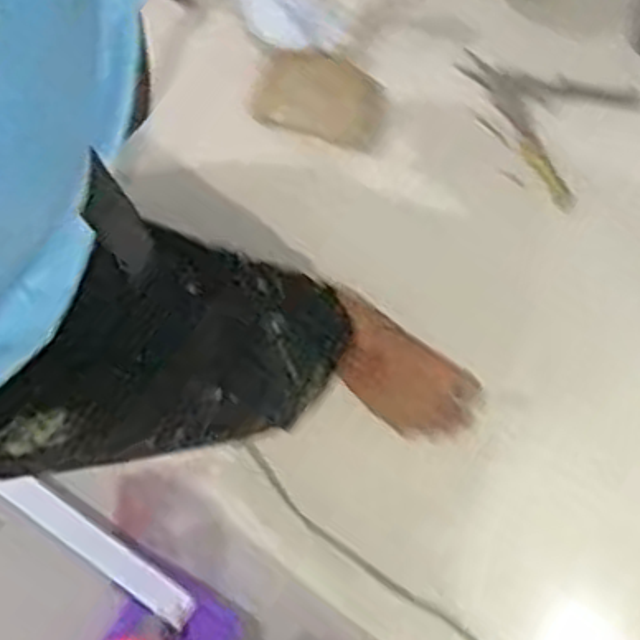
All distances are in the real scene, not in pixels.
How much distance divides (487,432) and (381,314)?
19.2cm

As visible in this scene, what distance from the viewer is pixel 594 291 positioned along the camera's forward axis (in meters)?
1.268

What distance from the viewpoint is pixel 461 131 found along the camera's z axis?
1306 mm

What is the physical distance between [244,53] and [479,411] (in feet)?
1.752

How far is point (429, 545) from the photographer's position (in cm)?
124.5

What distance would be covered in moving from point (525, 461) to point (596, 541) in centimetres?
12.3

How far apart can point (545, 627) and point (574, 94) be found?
25.64 inches

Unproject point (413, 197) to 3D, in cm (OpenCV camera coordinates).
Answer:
(12.1, -15.9, 130.6)

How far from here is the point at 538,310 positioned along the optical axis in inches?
50.14

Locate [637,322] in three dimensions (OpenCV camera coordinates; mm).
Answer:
(398, 4, 1258)

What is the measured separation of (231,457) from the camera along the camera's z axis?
127.8 cm

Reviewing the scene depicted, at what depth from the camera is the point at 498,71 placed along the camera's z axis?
1300 mm

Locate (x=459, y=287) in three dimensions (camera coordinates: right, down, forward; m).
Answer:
(0.177, -0.041, 1.285)

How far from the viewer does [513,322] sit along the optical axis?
1.271 meters

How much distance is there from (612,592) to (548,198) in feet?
1.570

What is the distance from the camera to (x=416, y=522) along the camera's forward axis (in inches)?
49.18

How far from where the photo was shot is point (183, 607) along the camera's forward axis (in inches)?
47.42

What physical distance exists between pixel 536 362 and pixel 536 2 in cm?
47.4
